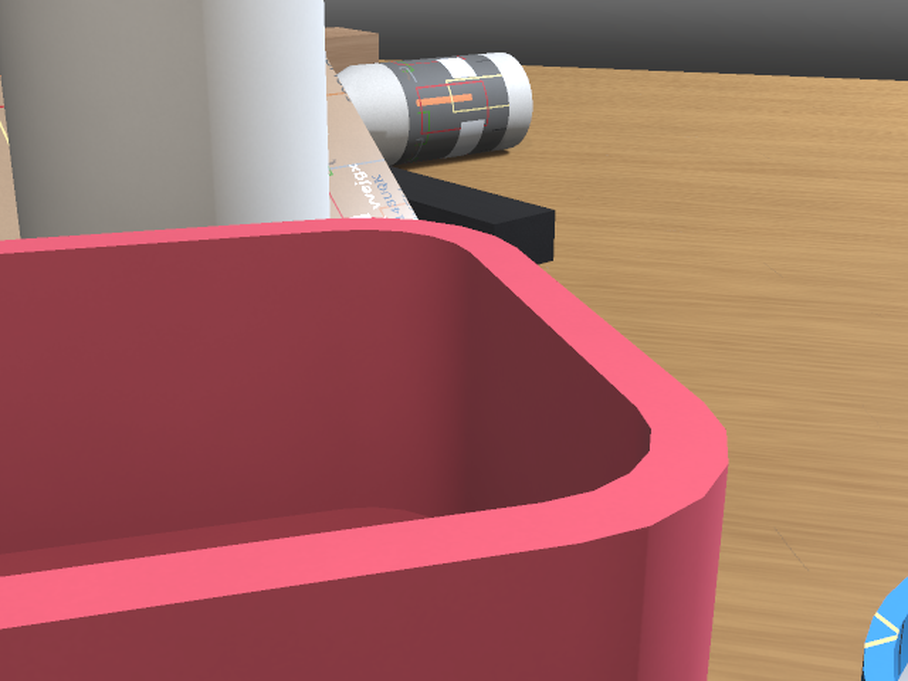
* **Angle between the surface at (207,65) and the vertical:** 0°
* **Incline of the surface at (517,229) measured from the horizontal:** 90°
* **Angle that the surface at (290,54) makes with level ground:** 90°
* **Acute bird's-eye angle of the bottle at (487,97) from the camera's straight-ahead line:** 54°
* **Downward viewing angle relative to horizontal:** 21°
